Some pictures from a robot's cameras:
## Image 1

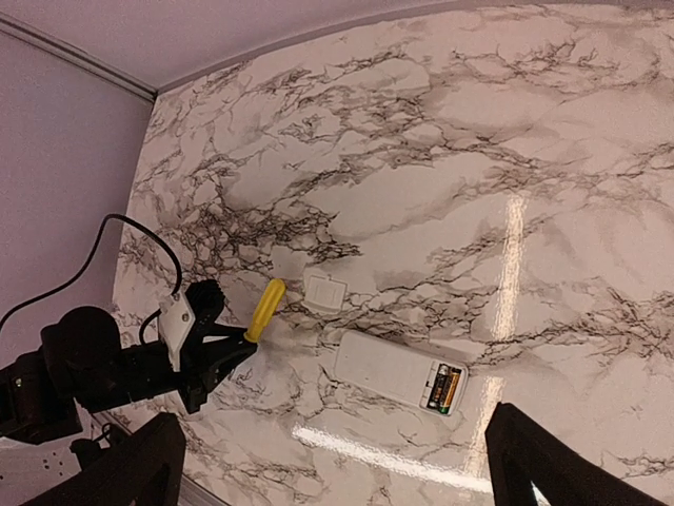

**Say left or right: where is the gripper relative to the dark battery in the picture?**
left

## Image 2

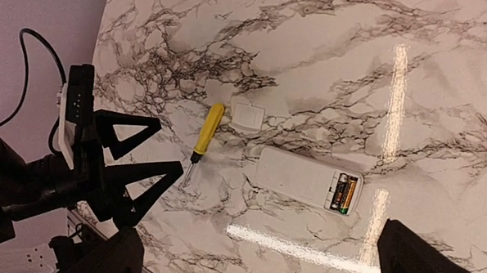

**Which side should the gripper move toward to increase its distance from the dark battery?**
left

